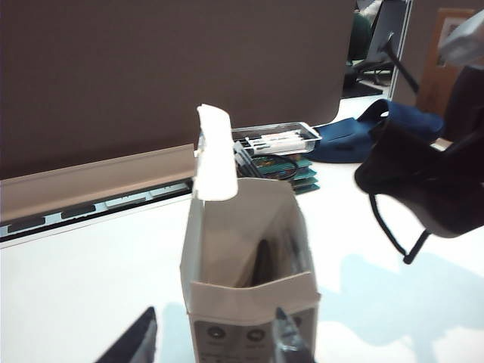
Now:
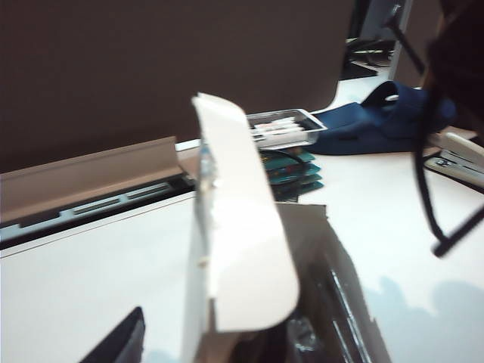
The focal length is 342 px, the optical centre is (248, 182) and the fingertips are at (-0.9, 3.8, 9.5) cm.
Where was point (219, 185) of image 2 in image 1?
[206, 149]
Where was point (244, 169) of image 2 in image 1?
[221, 144]
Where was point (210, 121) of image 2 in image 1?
[205, 120]
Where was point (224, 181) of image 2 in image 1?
[209, 147]
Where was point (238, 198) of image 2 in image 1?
[215, 156]
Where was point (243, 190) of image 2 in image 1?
[219, 153]
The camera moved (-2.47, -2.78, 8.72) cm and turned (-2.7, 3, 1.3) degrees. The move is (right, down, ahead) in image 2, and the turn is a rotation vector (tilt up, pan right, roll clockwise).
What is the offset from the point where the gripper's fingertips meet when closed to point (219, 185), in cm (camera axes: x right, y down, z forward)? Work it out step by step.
Same point in image 1: (206, 149)
Lens distortion: small
Without the rotation = (206, 149) rotated by (2.7, -3, -1.3) degrees = (186, 133)
Parallax in y = 133 - 185 = -52 px
Pixels from centre = 133 - 182 = -49 px
Depth = (focal length · move down - pixels from centre · move ahead) / parallax = (342 · (-2.78) - (-49) · 8.72) / (-52) = (-950.76 - (-427.28)) / (-52) = -523.48 / (-52) = 10.1 cm
Right of the camera = (x - centre x) · depth / focal length = (219 - 248) · 10.1 / 342 = -0.9 cm
Down from the camera = (y - centre y) · depth / focal length = (185 - 182) · 10.1 / 342 = 0.1 cm
Offset = (right, down, depth) - fingertips = (-0.9, 0.1, 10.1) - (-0.9, 3.8, 9.5) = (0.0, -3.7, 0.6) cm
Is that point where the fingertips would close? no
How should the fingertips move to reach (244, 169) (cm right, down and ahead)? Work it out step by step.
Same point in image 1: (221, 144)
Lens distortion: small
Without the rotation = (221, 144) rotated by (2.7, -3, -1.3) degrees = (202, 128)
Parallax in x = 202 - 244 = -42 px
Pixels from centre = 202 - 248 = -46 px
Depth = (focal length · move right - pixels from centre · move ahead) / parallax = (342 · (-2.47) - (-46) · 8.72) / (-42) = (-844.74 - (-401.12)) / (-42) = -443.62 / (-42) = 10.6 cm
Right of the camera = (x - centre x) · depth / focal length = (244 - 248) · 10.6 / 342 = -0.1 cm
Down from the camera = (y - centre y) · depth / focal length = (169 - 182) · 10.6 / 342 = -0.4 cm
Offset = (right, down, depth) - fingertips = (-0.1, -0.4, 10.6) - (-0.9, 3.8, 9.5) = (0.8, -4.2, 1.1) cm
Is that point where the fingertips would close? no
